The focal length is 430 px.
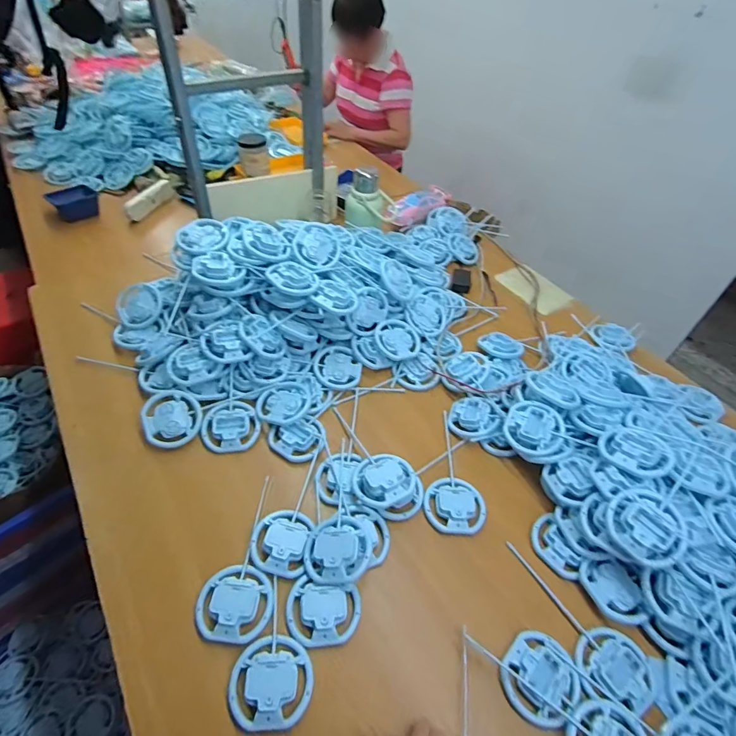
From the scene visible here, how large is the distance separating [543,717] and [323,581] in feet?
1.112

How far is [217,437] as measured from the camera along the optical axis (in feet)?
2.626

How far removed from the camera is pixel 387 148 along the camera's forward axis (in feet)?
6.755

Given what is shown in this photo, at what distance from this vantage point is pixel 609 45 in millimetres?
2052

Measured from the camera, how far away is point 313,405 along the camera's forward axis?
34.48 inches

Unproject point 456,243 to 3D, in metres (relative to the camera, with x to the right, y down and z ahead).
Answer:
(0.265, -0.375, 1.301)

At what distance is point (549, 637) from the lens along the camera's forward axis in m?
0.638

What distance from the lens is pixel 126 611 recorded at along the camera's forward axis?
2.024ft

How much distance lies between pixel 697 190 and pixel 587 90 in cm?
78.4

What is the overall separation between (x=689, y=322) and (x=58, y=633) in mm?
2718

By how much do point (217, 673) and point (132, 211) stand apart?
50.10 inches

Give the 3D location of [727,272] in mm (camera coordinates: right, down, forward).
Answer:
(1514, -403, 1825)

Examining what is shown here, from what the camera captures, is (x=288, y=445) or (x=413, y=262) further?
(x=413, y=262)

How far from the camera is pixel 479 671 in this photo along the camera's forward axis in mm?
593

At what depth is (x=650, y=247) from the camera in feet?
7.136

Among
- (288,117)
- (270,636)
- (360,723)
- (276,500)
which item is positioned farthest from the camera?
(288,117)

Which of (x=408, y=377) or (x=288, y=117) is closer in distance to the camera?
(x=408, y=377)

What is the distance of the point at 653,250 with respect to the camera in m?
2.162

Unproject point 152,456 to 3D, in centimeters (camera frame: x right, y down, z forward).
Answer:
(-38.6, 15.8, 77.7)

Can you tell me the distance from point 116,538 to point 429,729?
522mm

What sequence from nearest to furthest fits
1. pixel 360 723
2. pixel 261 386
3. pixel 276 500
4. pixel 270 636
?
pixel 360 723
pixel 270 636
pixel 276 500
pixel 261 386

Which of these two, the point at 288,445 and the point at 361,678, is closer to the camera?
the point at 361,678

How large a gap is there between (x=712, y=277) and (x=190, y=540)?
225.0cm
